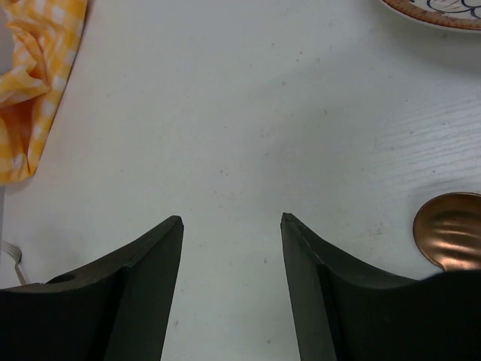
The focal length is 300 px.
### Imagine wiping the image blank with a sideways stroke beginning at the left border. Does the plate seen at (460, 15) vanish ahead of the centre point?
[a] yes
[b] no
b

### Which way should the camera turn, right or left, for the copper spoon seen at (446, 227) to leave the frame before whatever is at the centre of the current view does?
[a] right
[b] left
b

